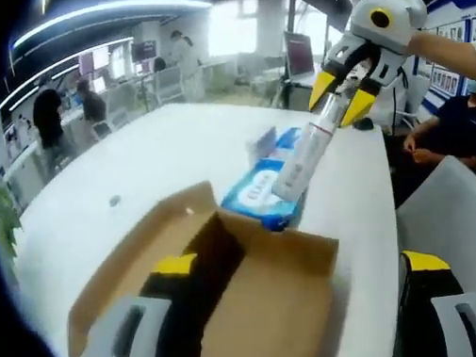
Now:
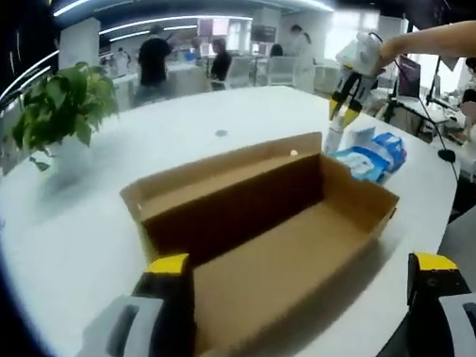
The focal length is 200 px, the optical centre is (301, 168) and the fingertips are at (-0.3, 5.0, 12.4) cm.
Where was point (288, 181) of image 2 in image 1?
[200, 257]
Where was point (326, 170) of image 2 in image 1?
[233, 229]
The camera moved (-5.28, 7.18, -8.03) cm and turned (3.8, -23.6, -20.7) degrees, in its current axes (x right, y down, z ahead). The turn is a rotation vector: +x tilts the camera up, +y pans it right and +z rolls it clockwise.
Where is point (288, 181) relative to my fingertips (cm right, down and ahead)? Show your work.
In image 1: (200, 257)
Lens distortion: too large to triangulate
Depth by eye ≈ 30.3 cm
Right of the camera = (x - centre x) · depth / focal length = (288 - 301) · 30.3 / 200 = -2.0 cm
Down from the camera = (y - centre y) · depth / focal length = (181 - 168) · 30.3 / 200 = 2.0 cm
Offset = (right, down, depth) - fingertips = (-2.0, 2.0, 30.3) - (-0.3, 5.0, 12.4) = (-1.7, -3.0, 17.9) cm
Between the fingers? no
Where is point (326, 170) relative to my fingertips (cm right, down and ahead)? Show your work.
In image 1: (233, 229)
Lens distortion: small
Without the rotation = (233, 229) rotated by (-3.8, 23.6, 20.7) degrees = (297, 226)
Parallax in y = 226 - 170 = 56 px
Pixels from centre = 226 - 168 = 58 px
Depth = (focal length · move down - pixels from centre · move ahead) / parallax = (200 · 7.18 - 58 · (-8.03)) / 56 = (1436 - (-465.74)) / 56 = 1901.74 / 56 = 34.0 cm
Right of the camera = (x - centre x) · depth / focal length = (326 - 301) · 34.0 / 200 = 4.2 cm
Down from the camera = (y - centre y) · depth / focal length = (170 - 168) · 34.0 / 200 = 0.3 cm
Offset = (right, down, depth) - fingertips = (4.2, 0.3, 34.0) - (-0.3, 5.0, 12.4) = (4.5, -4.7, 21.6) cm
Between the fingers? no
